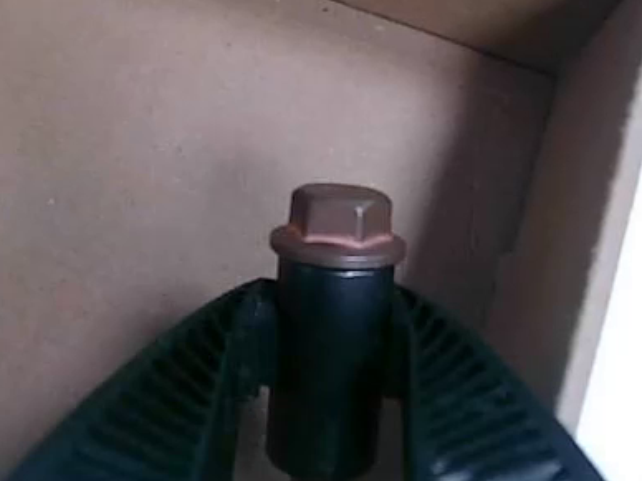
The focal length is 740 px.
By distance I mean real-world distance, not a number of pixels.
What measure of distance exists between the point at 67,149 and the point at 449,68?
0.315 ft

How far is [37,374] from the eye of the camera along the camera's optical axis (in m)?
0.16

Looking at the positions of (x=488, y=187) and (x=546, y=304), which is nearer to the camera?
(x=546, y=304)

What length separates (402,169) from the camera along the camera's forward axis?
178mm

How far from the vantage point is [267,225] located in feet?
0.57

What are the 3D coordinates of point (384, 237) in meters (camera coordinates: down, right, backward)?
(-0.001, 0.011, -0.126)

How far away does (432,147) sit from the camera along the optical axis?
180 millimetres

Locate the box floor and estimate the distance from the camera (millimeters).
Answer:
(144, 133), 181 millimeters

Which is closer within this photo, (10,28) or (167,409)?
(167,409)

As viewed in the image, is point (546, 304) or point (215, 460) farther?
point (546, 304)

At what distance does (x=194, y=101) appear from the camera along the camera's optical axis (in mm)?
184

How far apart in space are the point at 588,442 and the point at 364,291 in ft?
0.24

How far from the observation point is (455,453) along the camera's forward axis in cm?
9.2

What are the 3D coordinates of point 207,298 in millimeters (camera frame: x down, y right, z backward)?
(13, -25, -167)

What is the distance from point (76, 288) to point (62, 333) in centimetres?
1.0

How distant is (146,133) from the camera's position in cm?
18.1

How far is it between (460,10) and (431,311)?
0.09 metres

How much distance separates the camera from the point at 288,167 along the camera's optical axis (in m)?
0.18
